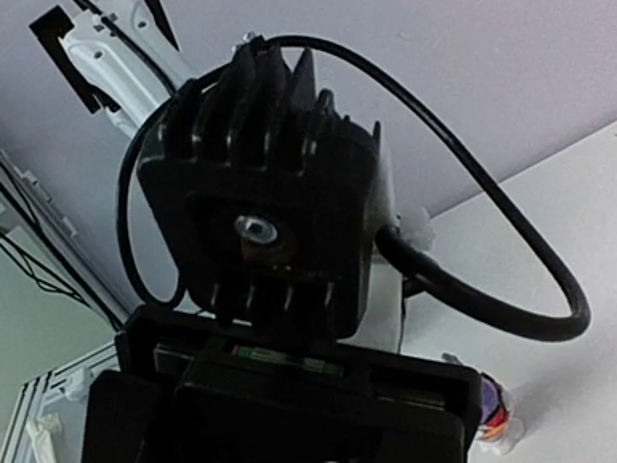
<question>Estimate how far from the lens the spot at pixel (588, 423) is. A rough figure will do. Spell it out.</question>
<answer>Thirty-nine centimetres</answer>
<question>In terms of depth, which comes first from the camera: the spot at pixel (66, 423) or the spot at pixel (388, 28)?</question>
<answer>The spot at pixel (388, 28)</answer>
<question>Is the spot at pixel (540, 266) more distant from the camera than 75 centimetres?</question>
<answer>No</answer>
<question>For the spot at pixel (603, 241) and the spot at pixel (236, 372), whose distance to the camera is larger?</question>
<answer>The spot at pixel (603, 241)</answer>
<question>At what distance from the camera does the spot at pixel (484, 329) appear? A rough figure will do. Spell it out.</question>
<answer>Fifty-three centimetres</answer>
